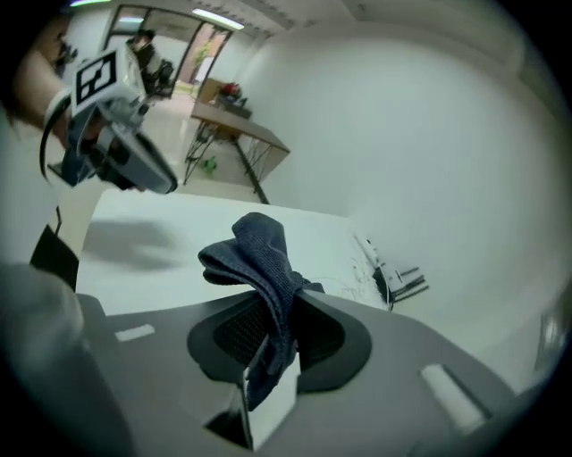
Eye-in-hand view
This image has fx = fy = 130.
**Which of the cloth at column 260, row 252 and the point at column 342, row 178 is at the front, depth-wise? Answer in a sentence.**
When the cloth at column 260, row 252 and the point at column 342, row 178 are compared by distance to the camera, the closer is the cloth at column 260, row 252.

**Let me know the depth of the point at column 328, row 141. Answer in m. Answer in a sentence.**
From the viewpoint of this photo, the point at column 328, row 141 is 1.016 metres away.

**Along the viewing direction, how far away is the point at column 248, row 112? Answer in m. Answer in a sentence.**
The estimated depth of the point at column 248, row 112 from the camera is 1.854 metres.

